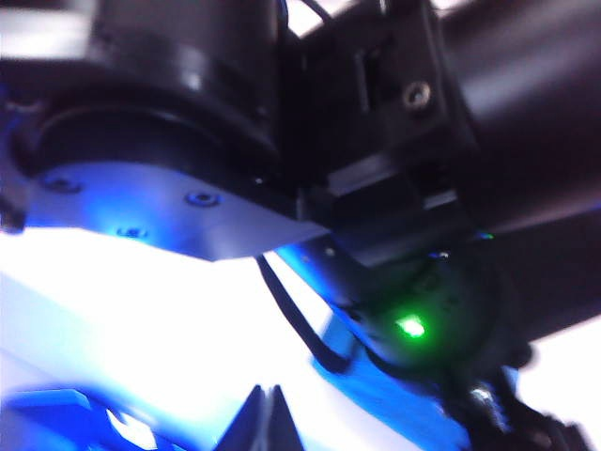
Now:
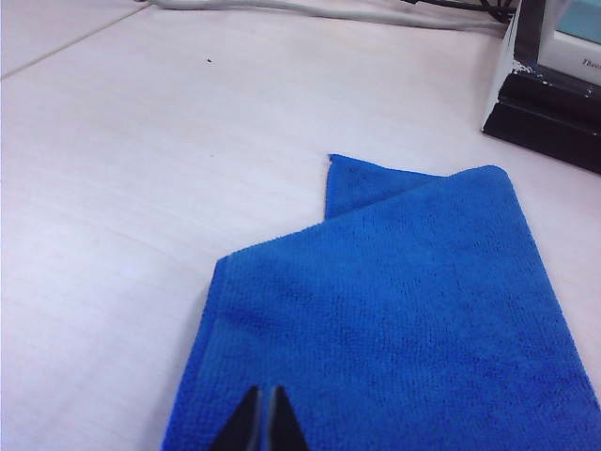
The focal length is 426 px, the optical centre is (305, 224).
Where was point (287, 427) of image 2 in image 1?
on the gripper
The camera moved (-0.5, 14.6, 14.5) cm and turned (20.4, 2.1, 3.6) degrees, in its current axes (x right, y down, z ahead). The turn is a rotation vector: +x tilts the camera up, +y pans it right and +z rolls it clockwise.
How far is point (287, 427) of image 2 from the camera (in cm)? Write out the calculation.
In image 1: it moves with the camera, so can't triangulate
Depth ~ 8.2 cm
